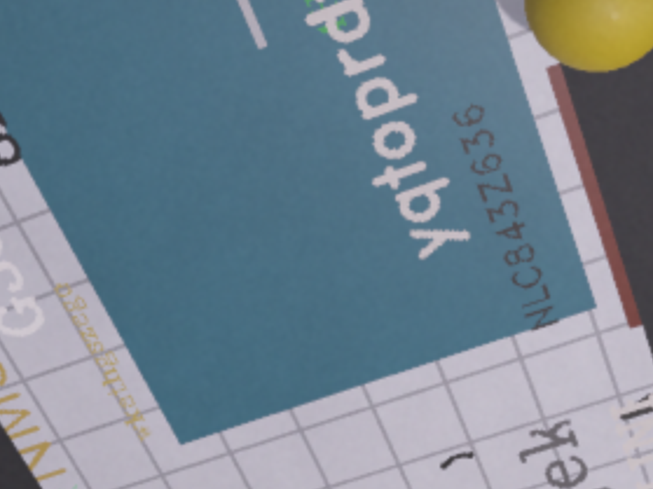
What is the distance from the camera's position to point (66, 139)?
14.31 inches

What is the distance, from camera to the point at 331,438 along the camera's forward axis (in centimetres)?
41.5

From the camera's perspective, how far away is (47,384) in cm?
40.6

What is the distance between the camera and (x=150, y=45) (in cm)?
34.9

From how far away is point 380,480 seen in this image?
0.424 meters

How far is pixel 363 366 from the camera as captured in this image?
0.401 meters

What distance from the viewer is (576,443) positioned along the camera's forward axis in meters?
0.416
